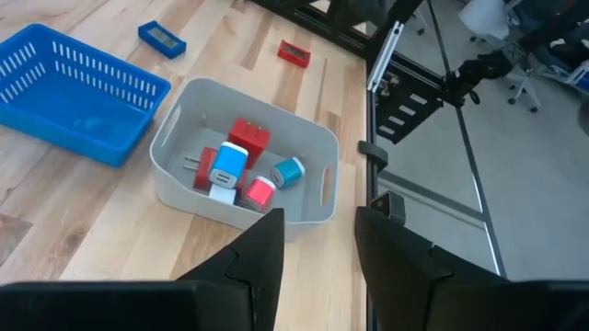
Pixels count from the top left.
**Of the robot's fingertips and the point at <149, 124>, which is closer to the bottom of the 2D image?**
the robot's fingertips

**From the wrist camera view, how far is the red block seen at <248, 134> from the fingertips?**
10 inches

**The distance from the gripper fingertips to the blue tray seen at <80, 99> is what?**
15 inches

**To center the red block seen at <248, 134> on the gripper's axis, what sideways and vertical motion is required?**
left 3 inches, down 1 inch

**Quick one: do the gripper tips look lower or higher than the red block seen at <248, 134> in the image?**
lower

